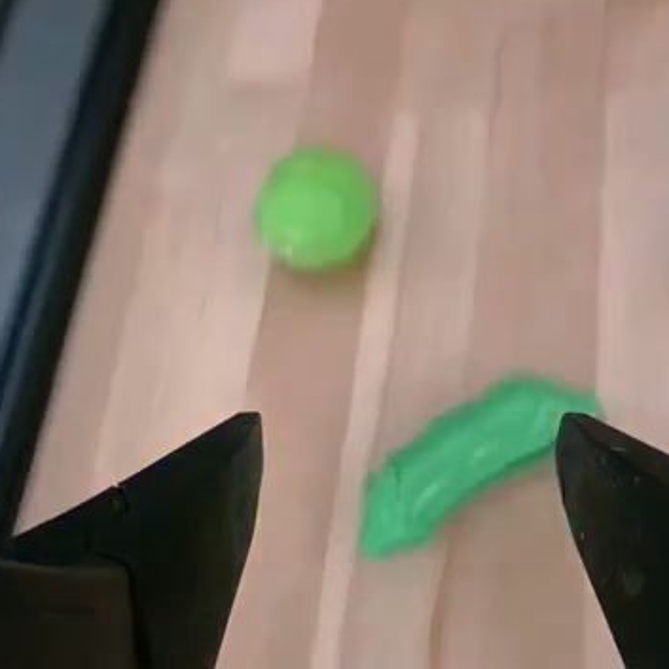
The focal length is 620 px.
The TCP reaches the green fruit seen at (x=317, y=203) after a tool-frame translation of 3cm left, 2cm up and 15cm forward.
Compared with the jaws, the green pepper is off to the right.
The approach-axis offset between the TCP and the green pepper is 9cm.
